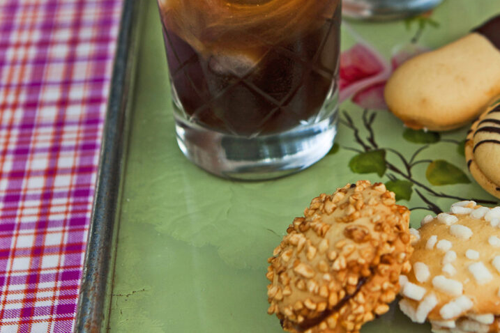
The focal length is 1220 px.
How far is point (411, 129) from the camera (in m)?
0.420
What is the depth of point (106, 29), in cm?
49.9
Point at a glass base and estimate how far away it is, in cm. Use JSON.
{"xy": [255, 149], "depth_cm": 39.9}
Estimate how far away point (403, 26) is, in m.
0.467
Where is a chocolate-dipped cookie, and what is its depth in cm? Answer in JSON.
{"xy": [476, 70], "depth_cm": 41.6}
